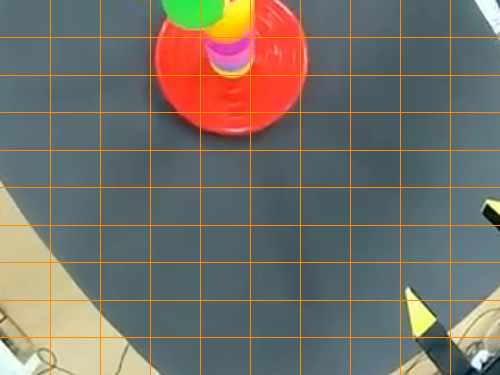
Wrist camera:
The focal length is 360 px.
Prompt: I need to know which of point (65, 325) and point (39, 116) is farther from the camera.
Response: Point (65, 325) is further.

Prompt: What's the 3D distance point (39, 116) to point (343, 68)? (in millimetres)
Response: 379 mm or so.

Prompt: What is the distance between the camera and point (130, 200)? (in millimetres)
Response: 417 mm, roughly.

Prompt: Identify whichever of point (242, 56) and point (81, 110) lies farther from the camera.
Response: Point (81, 110), I'd say.

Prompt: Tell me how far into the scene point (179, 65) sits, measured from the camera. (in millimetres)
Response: It's about 362 mm away.

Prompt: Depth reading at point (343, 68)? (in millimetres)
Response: Roughly 392 mm.

